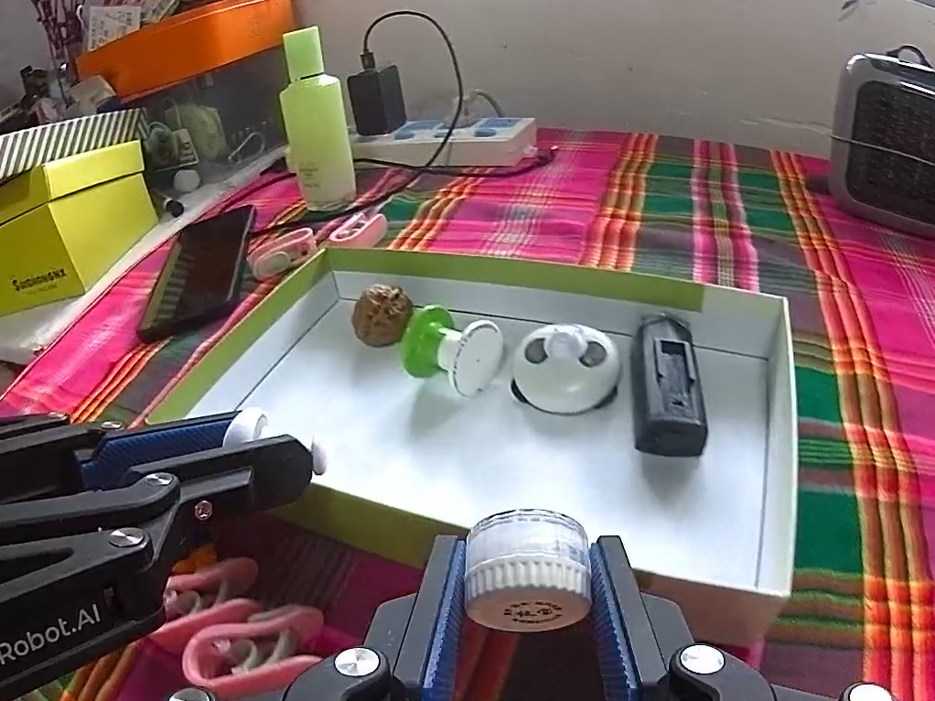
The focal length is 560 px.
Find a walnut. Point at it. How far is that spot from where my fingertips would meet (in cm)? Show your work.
Where the fingertips would meet: pixel (526, 567), depth ≈ 12.9 cm
Walnut: pixel (380, 317), depth ≈ 25.8 cm
Ahead = object depth − fingertip depth = 25.8 − 12.9 = 12.9 cm
Right of the fingertips ≈ -6.8 cm
Down from the fingertips ≈ -8.2 cm
Distance = √(ahead² + right² + down²) = √(12.9² + (-6.8)² + (-8.2)²) = 16.7 cm
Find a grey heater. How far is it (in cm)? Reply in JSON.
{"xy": [903, 139], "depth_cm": 30.0}
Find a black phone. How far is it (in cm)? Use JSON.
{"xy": [197, 287], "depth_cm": 33.0}
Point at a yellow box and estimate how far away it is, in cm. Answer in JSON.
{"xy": [91, 193], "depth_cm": 37.6}
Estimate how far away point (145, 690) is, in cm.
14.9
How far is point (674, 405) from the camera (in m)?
0.201
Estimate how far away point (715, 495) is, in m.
0.195
